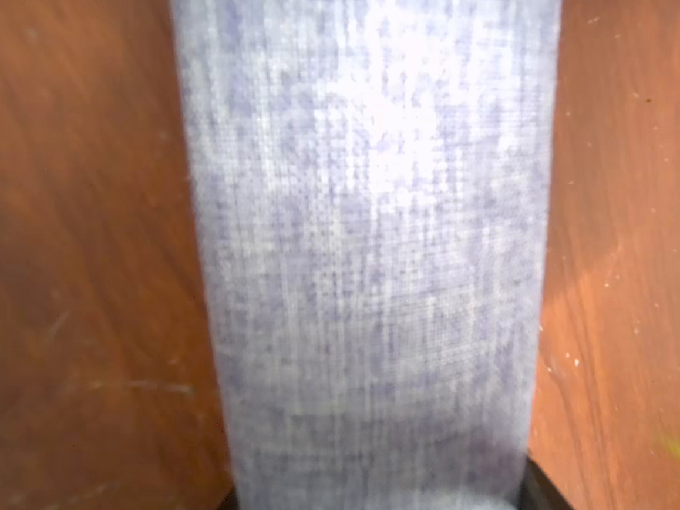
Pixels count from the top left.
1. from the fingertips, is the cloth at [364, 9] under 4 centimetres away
Nope
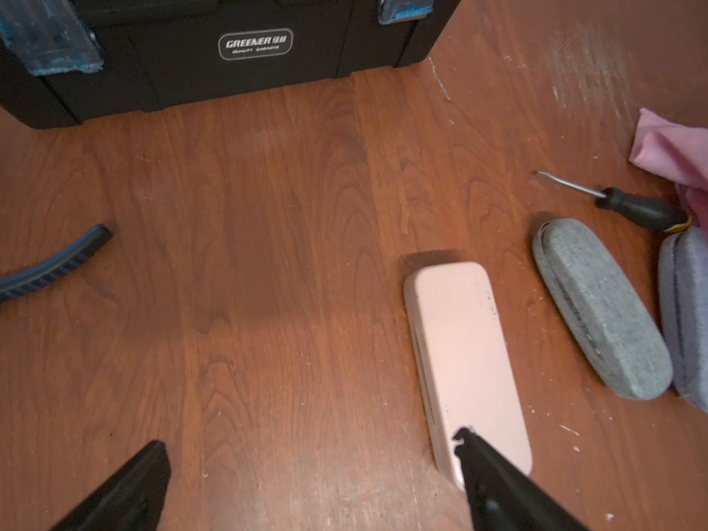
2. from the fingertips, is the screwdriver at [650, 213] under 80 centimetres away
Yep
